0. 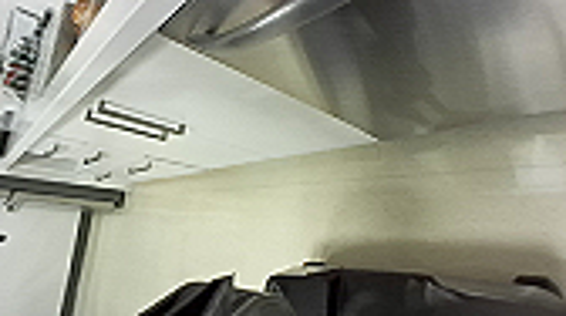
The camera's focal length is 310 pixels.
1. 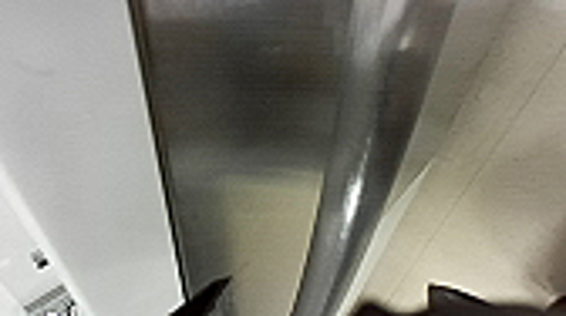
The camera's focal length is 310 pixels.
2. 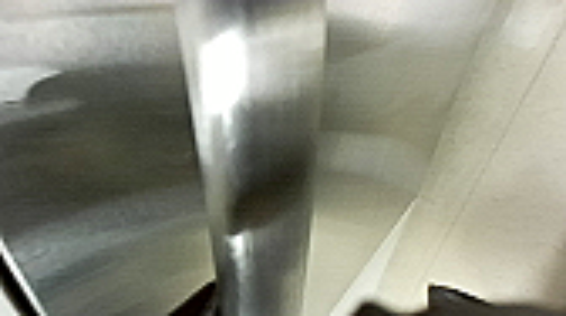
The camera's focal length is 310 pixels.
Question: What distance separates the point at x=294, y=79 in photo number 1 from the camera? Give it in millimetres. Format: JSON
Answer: {"result_mm": 138}

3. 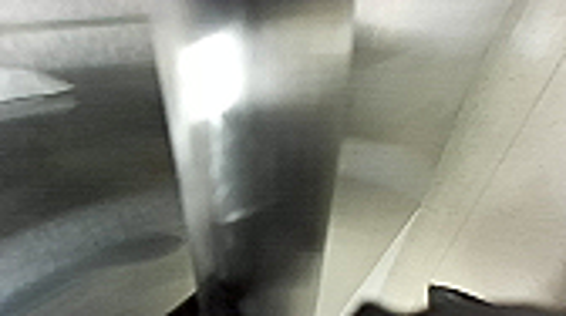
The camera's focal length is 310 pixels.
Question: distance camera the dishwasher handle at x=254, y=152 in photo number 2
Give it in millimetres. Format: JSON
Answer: {"result_mm": 89}

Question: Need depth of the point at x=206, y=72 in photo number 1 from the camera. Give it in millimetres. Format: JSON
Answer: {"result_mm": 114}

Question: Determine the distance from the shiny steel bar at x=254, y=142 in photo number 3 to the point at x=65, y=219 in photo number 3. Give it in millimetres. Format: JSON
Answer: {"result_mm": 104}

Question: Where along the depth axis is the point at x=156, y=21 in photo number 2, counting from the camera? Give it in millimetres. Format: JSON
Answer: {"result_mm": 105}

